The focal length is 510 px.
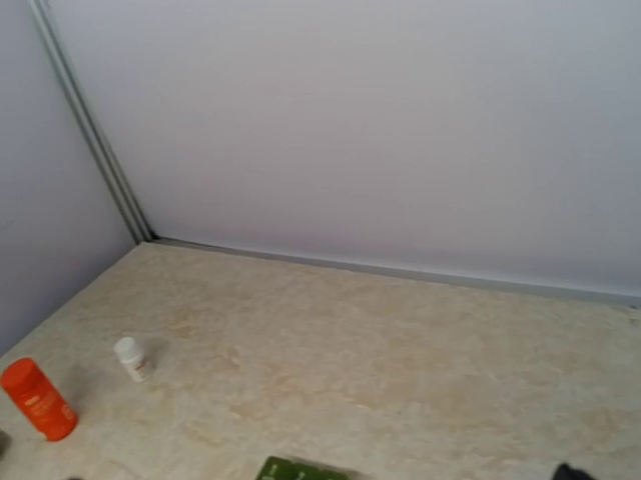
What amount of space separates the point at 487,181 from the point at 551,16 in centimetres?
21.0

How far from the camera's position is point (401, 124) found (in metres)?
0.620

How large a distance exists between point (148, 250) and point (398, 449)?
2.319ft

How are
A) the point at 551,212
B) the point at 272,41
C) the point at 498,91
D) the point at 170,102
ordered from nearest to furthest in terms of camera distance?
the point at 498,91, the point at 551,212, the point at 272,41, the point at 170,102

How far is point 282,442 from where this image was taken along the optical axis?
1.698 ft

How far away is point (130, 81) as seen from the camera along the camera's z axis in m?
0.849

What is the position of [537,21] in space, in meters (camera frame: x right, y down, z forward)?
(0.222, -0.219, 0.463)

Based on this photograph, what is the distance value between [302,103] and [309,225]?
209 mm

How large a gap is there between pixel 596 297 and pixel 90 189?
0.932 m

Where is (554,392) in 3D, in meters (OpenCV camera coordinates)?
(0.239, 0.153, 0.473)

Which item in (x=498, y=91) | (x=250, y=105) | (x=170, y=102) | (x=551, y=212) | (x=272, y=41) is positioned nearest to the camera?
(x=498, y=91)

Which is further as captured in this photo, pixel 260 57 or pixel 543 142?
pixel 260 57

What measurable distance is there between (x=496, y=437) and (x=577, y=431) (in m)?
0.077

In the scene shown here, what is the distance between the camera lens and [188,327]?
2.434ft

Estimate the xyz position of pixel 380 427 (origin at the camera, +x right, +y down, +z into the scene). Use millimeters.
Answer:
(66, 191, 502)

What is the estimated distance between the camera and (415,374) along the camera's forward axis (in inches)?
21.65

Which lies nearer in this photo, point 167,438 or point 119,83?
point 167,438

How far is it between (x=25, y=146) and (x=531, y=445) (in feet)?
3.092

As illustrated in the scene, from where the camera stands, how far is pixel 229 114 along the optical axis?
2.517ft

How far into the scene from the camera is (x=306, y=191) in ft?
2.531

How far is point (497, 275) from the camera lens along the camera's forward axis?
2.188 ft

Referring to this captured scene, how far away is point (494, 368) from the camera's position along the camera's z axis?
523 mm

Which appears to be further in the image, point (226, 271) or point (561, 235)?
point (226, 271)
